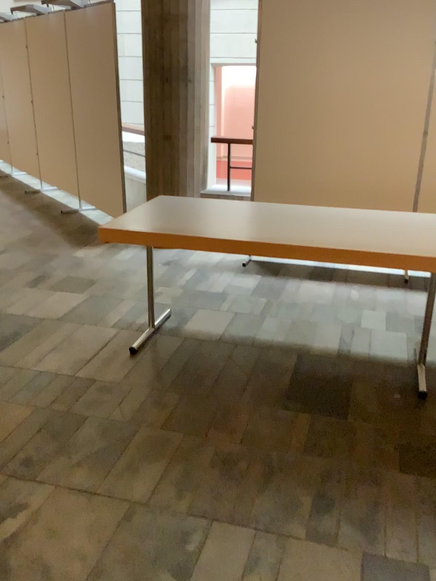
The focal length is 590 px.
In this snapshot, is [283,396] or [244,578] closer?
[244,578]

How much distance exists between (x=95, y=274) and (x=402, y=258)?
2.54 m

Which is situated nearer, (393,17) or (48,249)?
(393,17)

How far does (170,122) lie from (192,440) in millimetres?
2997

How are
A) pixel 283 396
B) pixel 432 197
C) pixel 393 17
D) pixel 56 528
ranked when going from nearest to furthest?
1. pixel 56 528
2. pixel 283 396
3. pixel 393 17
4. pixel 432 197

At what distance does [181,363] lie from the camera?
3.16 meters

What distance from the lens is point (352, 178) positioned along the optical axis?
4.40m

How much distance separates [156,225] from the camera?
3.01 m

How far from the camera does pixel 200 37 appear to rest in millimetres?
4548

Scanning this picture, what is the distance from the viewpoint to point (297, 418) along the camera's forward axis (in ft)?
8.79

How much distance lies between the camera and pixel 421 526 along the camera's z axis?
2068 mm

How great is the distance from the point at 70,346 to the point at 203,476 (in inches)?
52.7

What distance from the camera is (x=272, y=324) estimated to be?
3.63 m

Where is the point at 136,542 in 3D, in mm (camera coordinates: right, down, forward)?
(-269, 838, 1963)

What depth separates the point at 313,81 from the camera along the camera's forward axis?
4262mm

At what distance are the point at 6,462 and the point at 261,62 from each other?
3.28 meters

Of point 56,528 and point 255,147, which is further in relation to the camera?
point 255,147

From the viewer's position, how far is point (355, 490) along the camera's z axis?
2233mm

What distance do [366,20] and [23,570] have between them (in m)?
3.86

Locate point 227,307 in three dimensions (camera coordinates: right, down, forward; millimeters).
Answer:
(66, 114, 3861)

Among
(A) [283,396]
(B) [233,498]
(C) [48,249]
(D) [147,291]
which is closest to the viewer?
(B) [233,498]

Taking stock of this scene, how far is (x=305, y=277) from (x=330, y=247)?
1780 mm

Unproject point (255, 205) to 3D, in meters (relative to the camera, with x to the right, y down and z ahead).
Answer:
(0.22, -0.49, 3.42)
